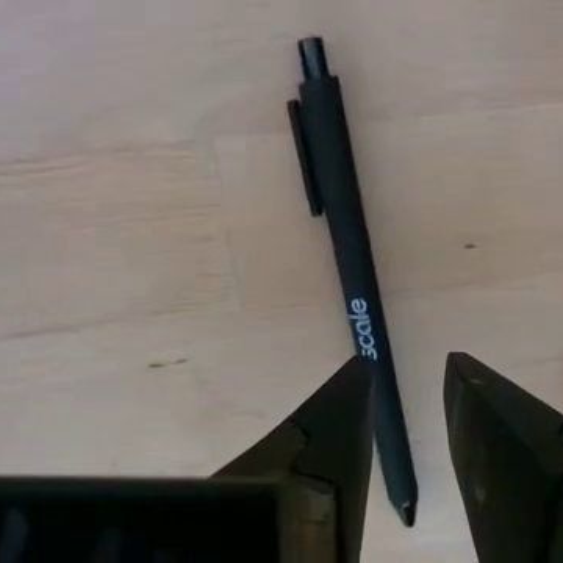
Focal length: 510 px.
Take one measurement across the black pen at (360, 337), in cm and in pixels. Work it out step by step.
Real size: about 13.8 cm
Opposite edges: (302, 39), (393, 504)
Size in pixels = sqrt((393 - 302)^2 + (504 - 39)^2) = 474 px
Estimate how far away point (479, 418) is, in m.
0.078
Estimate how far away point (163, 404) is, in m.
0.151
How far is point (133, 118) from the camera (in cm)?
12.7
